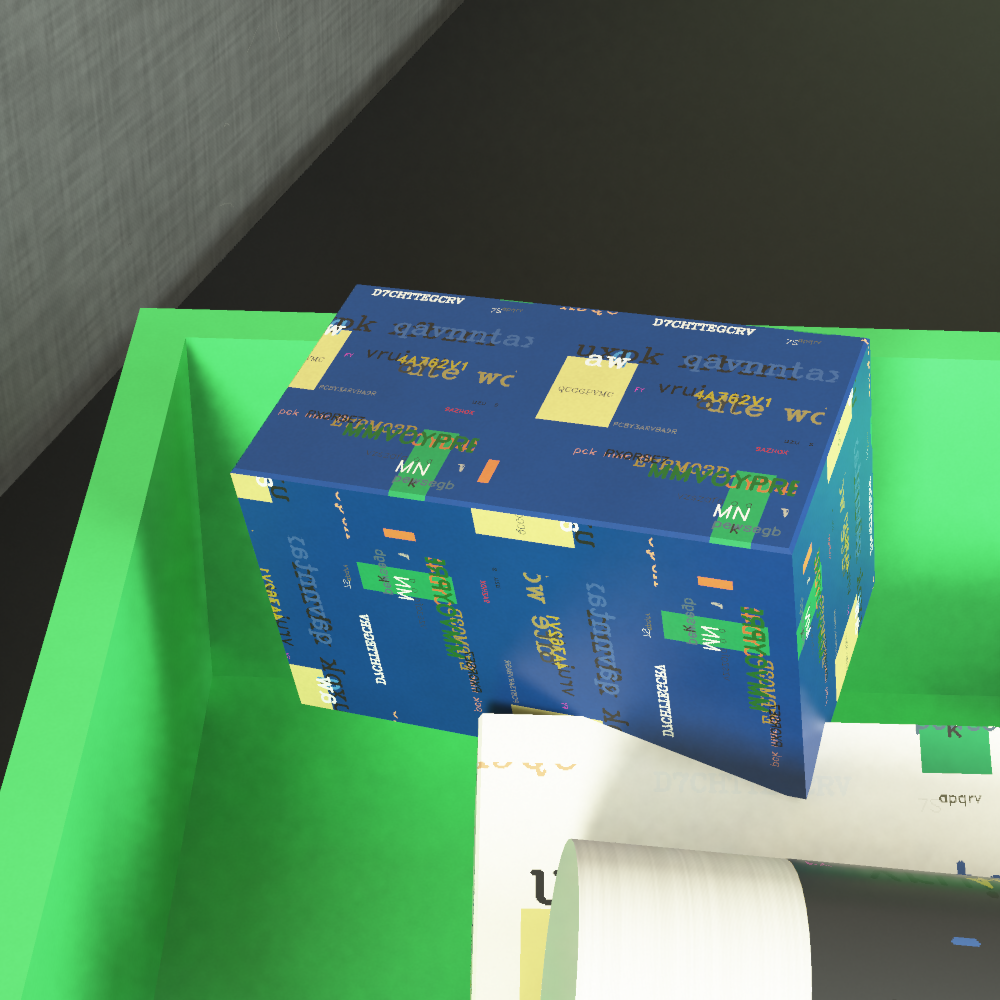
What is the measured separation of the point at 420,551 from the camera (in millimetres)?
401

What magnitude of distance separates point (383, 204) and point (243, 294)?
8.9cm

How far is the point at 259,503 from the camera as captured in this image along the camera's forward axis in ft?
1.340

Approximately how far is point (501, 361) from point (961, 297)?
39.2 cm

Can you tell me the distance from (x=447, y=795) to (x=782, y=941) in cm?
21.2

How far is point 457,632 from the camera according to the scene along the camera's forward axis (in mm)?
414

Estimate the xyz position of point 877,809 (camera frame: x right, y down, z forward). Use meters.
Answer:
(0.079, 0.065, 0.412)

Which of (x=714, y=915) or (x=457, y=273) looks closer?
(x=714, y=915)

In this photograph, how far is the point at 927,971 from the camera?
0.335m

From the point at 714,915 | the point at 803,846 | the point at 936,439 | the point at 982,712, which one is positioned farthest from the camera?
the point at 982,712

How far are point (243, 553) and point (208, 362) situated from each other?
0.064 m

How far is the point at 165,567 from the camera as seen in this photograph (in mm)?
480

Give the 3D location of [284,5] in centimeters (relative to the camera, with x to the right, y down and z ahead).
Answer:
(-8.9, -20.5, 81.1)

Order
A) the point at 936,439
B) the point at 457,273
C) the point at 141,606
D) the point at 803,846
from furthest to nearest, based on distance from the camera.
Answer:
the point at 457,273 → the point at 936,439 → the point at 141,606 → the point at 803,846

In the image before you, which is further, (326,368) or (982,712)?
(982,712)

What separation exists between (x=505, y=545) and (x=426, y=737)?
177 mm

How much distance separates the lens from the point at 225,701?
0.565m

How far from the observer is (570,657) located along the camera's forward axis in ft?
1.334

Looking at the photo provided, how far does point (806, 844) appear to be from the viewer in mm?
408

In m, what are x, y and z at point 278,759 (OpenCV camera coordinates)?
(-0.062, 0.072, 0.547)

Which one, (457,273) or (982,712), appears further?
(457,273)

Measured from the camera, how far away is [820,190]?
0.830m

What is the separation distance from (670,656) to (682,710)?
0.016 m
